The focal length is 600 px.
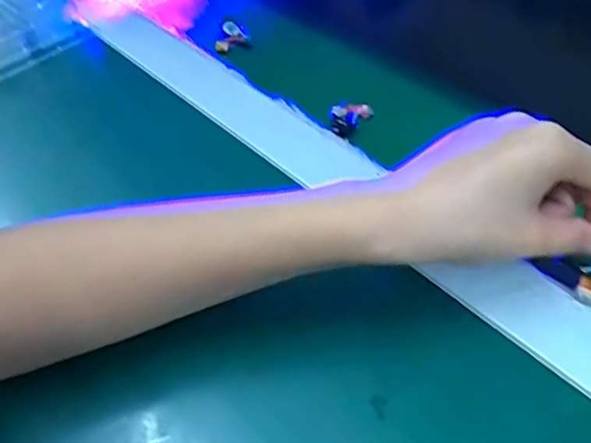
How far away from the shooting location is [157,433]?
24.0cm

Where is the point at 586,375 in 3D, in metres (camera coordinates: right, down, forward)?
(0.119, 0.063, 0.244)

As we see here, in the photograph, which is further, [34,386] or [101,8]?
[101,8]

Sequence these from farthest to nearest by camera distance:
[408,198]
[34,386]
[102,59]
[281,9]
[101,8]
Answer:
[281,9] > [101,8] > [102,59] > [34,386] > [408,198]

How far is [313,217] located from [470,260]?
0.068 m

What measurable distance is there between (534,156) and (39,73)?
36.6cm

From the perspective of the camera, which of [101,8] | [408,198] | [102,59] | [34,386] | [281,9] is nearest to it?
[408,198]

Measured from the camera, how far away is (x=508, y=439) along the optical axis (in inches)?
9.08

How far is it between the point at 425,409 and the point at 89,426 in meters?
0.139

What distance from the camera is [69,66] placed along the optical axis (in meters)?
0.462

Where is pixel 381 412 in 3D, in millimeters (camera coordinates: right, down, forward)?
(35, 78, 244)

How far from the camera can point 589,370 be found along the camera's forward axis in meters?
0.246

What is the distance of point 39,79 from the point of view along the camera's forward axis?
0.453 metres

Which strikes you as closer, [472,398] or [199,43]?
[472,398]

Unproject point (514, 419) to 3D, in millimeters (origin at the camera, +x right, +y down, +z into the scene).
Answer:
(86, 77, 234)

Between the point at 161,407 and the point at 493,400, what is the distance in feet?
0.442

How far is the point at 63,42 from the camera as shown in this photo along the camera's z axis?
0.451 m

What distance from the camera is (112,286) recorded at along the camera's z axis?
0.239 meters

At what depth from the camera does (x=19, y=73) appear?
43.3cm

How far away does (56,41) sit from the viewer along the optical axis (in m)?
0.446

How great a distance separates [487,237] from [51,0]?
360 millimetres

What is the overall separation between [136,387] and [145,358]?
0.49 inches

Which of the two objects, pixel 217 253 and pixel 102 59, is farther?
pixel 102 59
